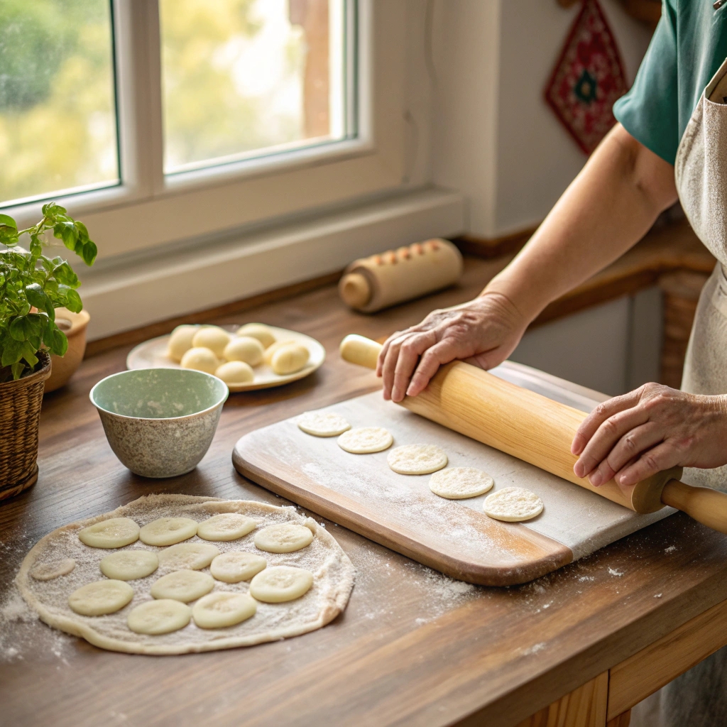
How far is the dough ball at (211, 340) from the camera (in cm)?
134.2
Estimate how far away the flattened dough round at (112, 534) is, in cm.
90.0
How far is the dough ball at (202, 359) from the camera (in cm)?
128.9
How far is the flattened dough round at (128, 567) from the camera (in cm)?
84.8
